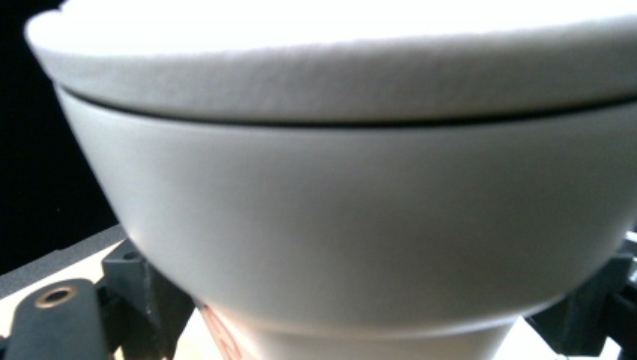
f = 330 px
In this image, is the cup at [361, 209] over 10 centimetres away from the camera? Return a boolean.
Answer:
false
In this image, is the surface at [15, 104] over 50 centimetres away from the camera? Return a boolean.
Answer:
true
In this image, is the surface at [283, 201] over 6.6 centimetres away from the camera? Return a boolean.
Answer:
false
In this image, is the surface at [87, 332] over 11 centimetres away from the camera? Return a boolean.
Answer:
false
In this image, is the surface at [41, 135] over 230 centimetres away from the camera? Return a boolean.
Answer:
false
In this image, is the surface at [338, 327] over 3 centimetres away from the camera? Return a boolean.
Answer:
true
